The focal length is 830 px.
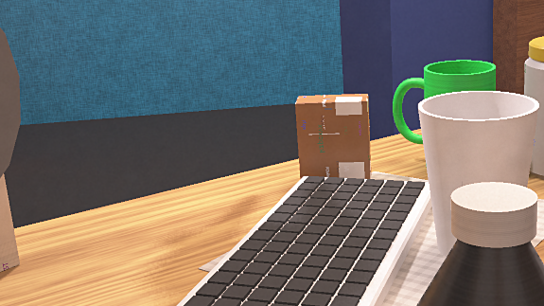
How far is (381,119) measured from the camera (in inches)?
83.31

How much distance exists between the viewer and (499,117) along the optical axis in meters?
0.643

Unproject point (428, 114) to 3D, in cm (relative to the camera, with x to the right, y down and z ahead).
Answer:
(11.2, -2.8, 59.4)

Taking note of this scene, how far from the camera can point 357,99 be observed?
2.568ft

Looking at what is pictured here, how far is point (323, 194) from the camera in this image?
0.733 meters

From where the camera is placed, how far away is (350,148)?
0.794 metres

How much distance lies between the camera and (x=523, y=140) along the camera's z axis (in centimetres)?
58.2

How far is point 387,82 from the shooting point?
2061 millimetres

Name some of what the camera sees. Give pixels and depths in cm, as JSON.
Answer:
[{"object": "bottle", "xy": [494, 305], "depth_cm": 27.9}, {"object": "cup", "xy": [474, 146], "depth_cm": 57.6}, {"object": "keyboard", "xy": [313, 270], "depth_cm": 58.7}]

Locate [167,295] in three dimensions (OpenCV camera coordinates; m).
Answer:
(-0.075, 0.103, 0.609)

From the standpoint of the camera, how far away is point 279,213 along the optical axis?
2.287 ft
